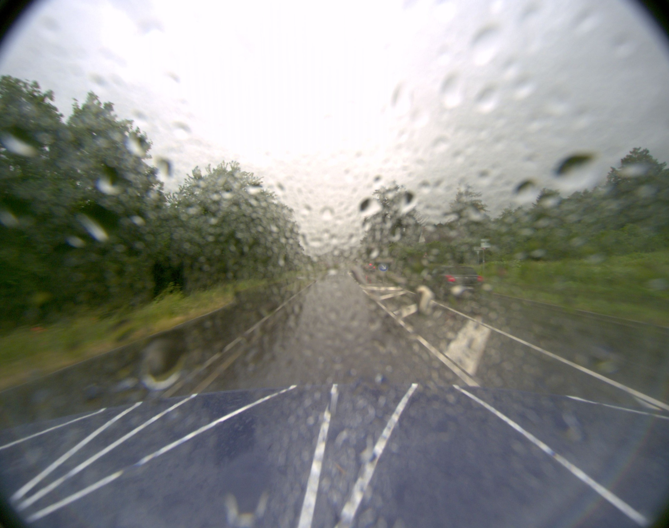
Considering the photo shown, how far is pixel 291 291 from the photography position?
13.7 m

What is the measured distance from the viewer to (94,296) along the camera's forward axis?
46.9ft

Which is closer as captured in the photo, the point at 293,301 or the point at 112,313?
the point at 293,301

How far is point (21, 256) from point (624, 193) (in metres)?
84.5

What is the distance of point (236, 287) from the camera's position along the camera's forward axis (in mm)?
15950

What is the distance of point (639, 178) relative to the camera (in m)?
45.7

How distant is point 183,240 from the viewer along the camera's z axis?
1669 centimetres

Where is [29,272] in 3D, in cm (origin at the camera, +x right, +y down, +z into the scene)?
(-1096, 22, 841)

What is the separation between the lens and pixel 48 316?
12.3m

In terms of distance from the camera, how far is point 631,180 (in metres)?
45.0

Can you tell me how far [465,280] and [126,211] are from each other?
16.6m

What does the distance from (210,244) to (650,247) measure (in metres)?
59.6

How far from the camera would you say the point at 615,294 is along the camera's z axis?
10030 millimetres

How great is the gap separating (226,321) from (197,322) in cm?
77

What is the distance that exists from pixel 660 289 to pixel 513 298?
17.3 ft

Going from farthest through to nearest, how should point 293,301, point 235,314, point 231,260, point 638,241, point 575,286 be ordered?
1. point 638,241
2. point 231,260
3. point 575,286
4. point 293,301
5. point 235,314

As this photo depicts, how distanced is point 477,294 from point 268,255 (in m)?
24.3

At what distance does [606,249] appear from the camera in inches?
1336

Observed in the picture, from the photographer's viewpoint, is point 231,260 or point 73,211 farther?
point 231,260

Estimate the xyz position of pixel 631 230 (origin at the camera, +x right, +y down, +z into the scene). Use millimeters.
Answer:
(53233, -6492, 42313)

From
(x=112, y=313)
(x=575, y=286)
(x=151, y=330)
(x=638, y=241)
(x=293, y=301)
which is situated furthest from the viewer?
(x=638, y=241)

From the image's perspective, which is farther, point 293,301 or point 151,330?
point 293,301

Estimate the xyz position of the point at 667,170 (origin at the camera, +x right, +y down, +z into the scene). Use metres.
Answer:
(66.09, -19.12, 46.84)
